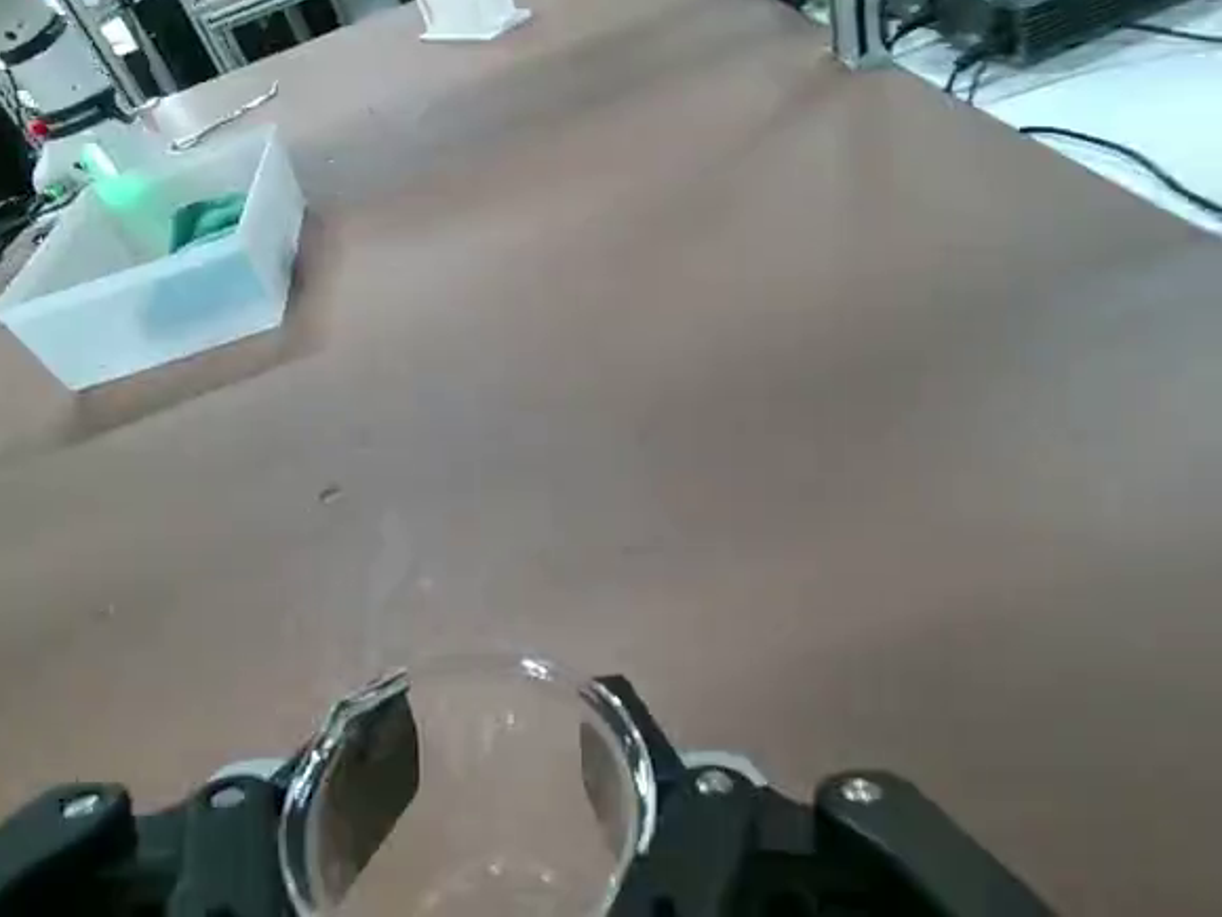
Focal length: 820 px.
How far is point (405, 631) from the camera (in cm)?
45.0
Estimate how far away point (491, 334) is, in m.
0.653
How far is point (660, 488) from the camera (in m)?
0.472
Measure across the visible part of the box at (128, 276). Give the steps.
Real span ≈ 33.2 cm
Edges: (5, 324), (303, 210)
Span in the image = √((303 − 5)² + (324 − 210)²) = 319 px
